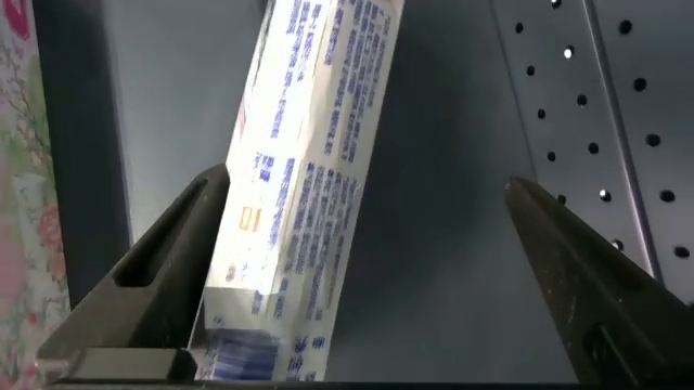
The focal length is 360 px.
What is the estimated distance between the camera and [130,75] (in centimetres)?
15.9

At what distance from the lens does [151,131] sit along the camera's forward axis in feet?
0.519

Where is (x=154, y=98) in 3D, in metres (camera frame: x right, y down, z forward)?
(-0.086, -0.044, 0.160)

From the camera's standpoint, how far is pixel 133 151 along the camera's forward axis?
15.6 centimetres

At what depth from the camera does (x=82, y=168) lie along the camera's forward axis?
14.9cm

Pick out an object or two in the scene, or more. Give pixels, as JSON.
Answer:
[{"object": "box", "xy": [315, 206]}]

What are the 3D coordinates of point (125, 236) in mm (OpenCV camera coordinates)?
(-93, 18, 151)

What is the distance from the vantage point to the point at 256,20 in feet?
0.569

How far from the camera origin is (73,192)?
14.7 cm

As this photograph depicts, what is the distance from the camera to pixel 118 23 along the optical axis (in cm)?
16.0

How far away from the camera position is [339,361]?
0.182 m
